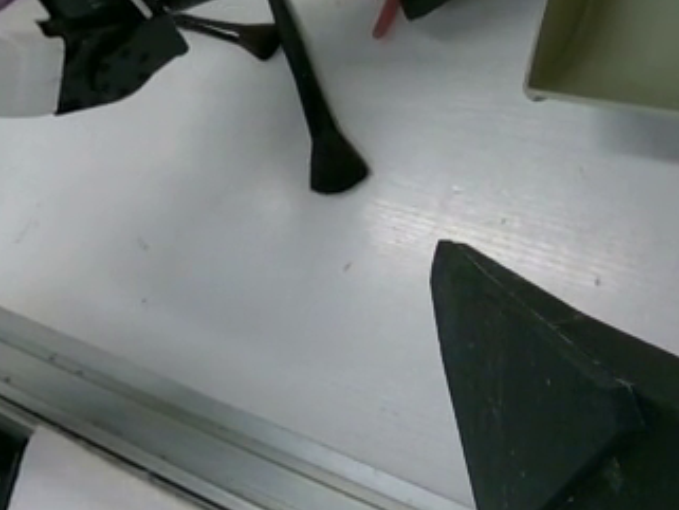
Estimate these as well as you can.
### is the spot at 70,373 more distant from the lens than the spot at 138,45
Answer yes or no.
yes

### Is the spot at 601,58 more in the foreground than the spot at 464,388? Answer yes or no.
no

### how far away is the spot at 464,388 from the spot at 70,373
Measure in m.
Approximately 0.541 m.

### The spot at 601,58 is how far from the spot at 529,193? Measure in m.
I'd say 0.084 m.

